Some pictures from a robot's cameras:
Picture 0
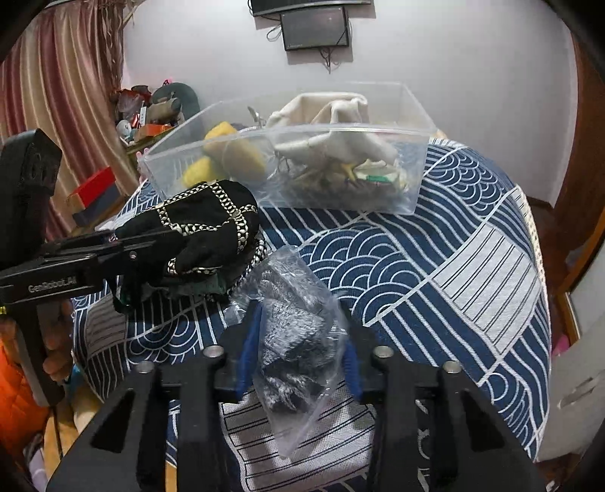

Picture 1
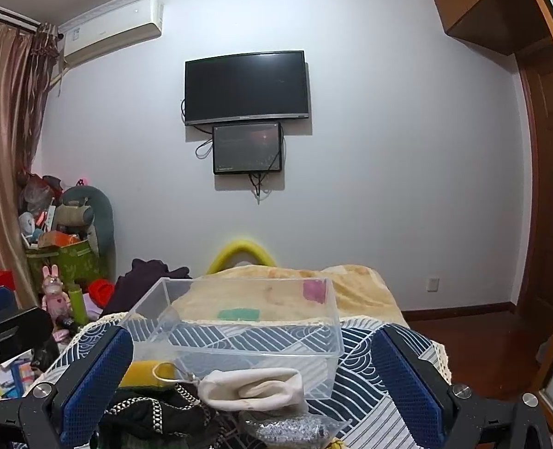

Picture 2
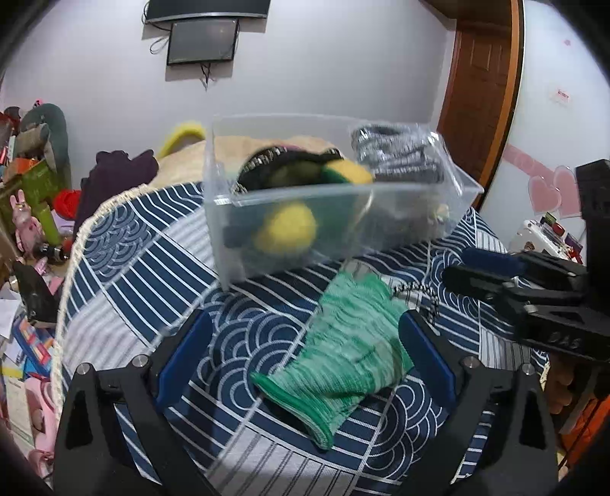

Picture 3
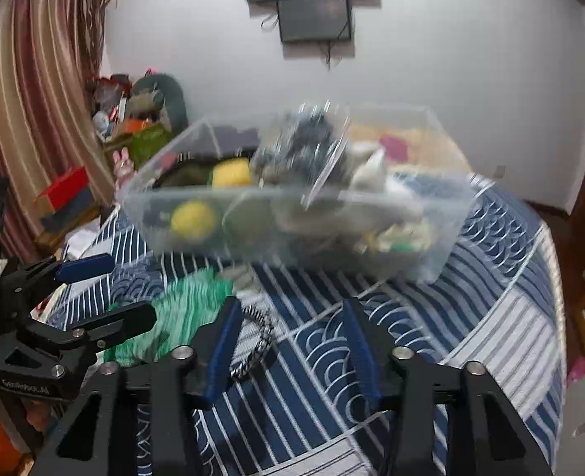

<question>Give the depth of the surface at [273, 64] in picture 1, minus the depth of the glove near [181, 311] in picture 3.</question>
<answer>53.1 inches</answer>
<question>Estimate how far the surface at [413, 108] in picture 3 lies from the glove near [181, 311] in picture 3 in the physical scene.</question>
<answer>10.5 inches</answer>
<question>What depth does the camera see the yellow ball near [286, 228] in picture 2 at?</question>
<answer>5.5 inches</answer>
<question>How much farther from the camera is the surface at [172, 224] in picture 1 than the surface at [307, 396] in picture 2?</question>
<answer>64.6 inches</answer>
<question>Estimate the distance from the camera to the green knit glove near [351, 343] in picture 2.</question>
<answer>4.8 inches</answer>
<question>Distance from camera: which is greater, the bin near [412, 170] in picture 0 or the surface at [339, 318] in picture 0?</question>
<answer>The bin near [412, 170] in picture 0</answer>
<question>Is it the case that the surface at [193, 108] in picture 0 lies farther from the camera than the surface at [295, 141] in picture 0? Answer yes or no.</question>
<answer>Yes</answer>
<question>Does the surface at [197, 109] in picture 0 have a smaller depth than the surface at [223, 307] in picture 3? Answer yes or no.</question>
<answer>No</answer>
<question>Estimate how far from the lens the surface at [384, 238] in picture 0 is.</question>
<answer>6.2 inches</answer>
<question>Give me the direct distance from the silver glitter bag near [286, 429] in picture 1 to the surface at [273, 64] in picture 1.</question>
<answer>67.9 inches</answer>
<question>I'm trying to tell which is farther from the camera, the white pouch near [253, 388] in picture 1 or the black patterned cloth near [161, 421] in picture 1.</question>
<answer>The white pouch</answer>
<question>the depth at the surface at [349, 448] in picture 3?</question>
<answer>3.9 inches</answer>
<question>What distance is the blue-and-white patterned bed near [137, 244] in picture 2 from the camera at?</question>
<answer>6.7 inches</answer>
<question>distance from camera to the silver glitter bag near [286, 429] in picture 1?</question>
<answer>7.5 inches</answer>
